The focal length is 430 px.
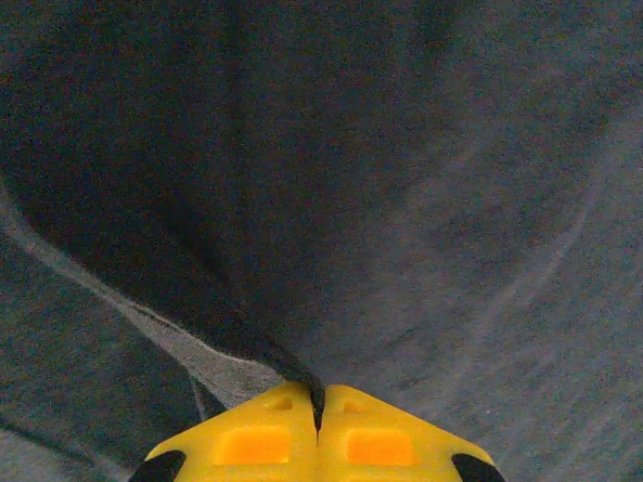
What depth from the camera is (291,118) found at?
0.116 metres

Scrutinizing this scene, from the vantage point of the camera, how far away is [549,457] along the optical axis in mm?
249

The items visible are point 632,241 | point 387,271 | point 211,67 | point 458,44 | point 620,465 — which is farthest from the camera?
point 620,465

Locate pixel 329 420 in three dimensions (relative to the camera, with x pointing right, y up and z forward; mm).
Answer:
(1, -31, 72)

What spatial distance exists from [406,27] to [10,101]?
99 mm

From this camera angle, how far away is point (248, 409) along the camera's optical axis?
0.250ft

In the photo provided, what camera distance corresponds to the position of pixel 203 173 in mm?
114

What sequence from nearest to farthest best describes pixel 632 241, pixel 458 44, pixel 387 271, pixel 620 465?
pixel 458 44, pixel 387 271, pixel 632 241, pixel 620 465

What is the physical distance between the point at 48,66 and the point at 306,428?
0.093 meters

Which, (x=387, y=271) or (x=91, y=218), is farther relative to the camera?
(x=387, y=271)

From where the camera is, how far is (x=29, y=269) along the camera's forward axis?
108 mm

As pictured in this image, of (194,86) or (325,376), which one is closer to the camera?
(194,86)

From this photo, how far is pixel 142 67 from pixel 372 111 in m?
0.062

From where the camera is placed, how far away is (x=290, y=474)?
0.188 ft

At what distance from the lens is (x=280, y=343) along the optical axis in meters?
0.145

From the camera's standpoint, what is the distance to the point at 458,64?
12.9cm

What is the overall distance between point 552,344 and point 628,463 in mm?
166

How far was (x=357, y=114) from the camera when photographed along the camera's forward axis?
0.122 m

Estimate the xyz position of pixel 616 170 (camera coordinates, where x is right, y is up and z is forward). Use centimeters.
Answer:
(11.9, 2.8, 17.3)

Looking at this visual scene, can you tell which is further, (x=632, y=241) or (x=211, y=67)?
(x=632, y=241)

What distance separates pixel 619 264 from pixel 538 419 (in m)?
0.093

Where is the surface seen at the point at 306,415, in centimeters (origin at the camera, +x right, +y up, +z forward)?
(-0.3, -3.1, 7.4)
